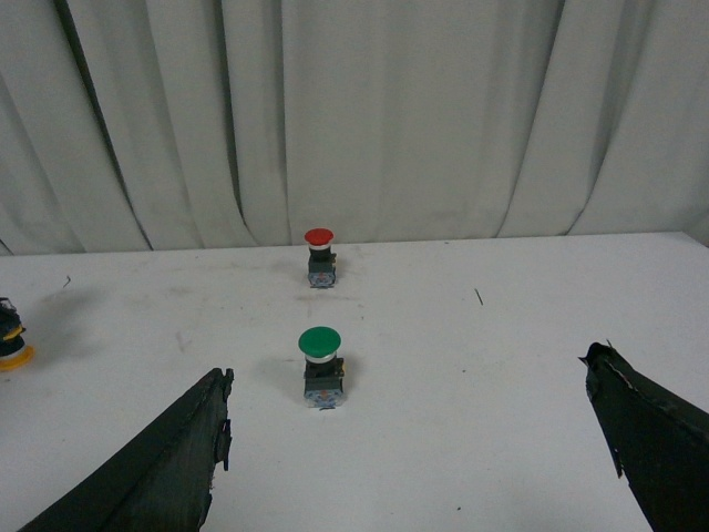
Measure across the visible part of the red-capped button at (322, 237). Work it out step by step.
Real span: about 3.7 cm
Endpoints: (305, 237), (332, 237)
Apparent span = 332 - 305 = 27 px
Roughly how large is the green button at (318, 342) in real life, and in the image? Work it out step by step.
Real span: about 3.8 cm
Endpoints: (301, 351), (337, 333)
Apparent span = sqrt((337 - 301)^2 + (351 - 333)^2) = 40 px
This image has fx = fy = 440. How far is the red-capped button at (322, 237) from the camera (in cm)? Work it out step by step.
Depth = focal length * real span / apparent span = 440 * 3.7 / 27 = 60.3 cm
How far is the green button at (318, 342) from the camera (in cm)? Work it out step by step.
Depth = focal length * real span / apparent span = 440 * 3.8 / 40 = 41.8 cm
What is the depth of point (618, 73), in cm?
57.6
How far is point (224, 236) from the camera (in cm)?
70.3
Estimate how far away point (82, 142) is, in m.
0.602
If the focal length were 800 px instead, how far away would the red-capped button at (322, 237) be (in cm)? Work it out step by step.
Depth = focal length * real span / apparent span = 800 * 3.7 / 27 = 109.6 cm
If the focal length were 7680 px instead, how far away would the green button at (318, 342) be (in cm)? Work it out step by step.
Depth = focal length * real span / apparent span = 7680 * 3.8 / 40 = 729.6 cm
